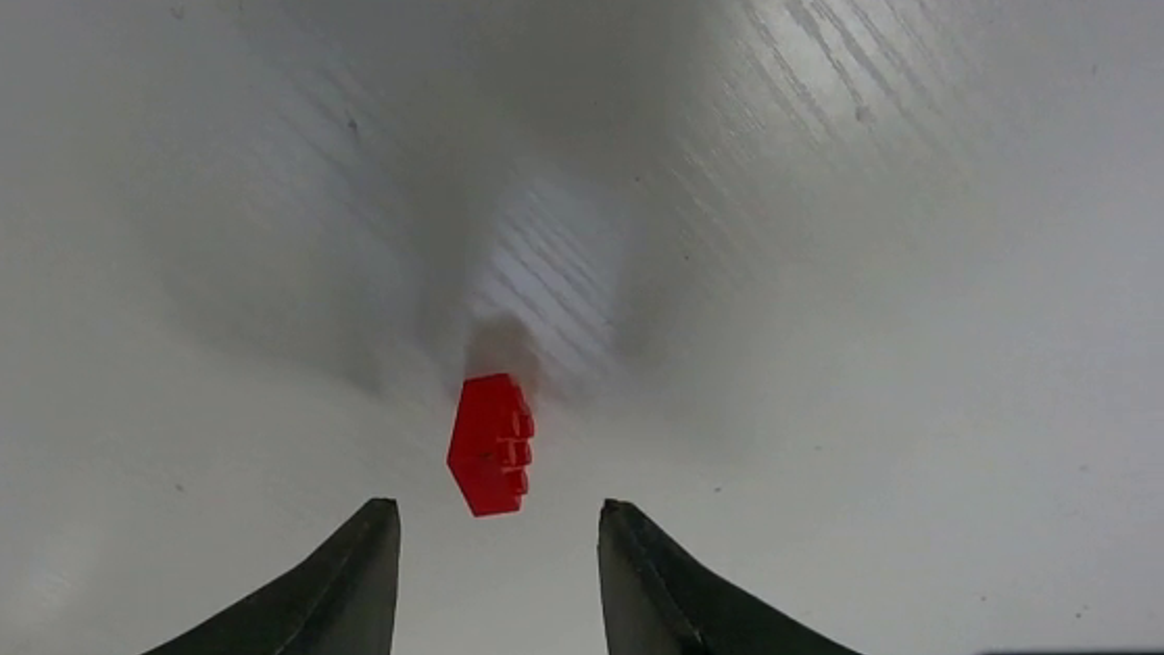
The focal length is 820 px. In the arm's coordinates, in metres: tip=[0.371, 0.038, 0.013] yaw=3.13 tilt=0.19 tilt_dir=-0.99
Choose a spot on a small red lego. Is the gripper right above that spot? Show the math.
Small red lego: pixel (489, 457)
Spot straight below the gripper: (500, 486)
Error right in the image ≈ -0.002 m
Error up in the image ≈ 0.007 m
Image right, in the arm's axes = (cos(yaw), sin(yaw)) = (cos(3.13), sin(3.13)) = (-1.000, 0.012)
Image up, in the arm's axes = (-sin(yaw), cos(yaw)) = (-0.012, -1.000)
Move = error right × image right + error up × image up = -0.002 × (-1.000, 0.012) + 0.007 × (-0.012, -1.000) = (0.002, -0.007) m
Target = tip + move = (0.371, 0.038) + (0.002, -0.007) = (0.373, 0.031) m
Length of the move = √(0.002² + (-0.007)²) = 0.007 m
Lined up (within 0.02 m)? 0.007 < 0.02, so yes
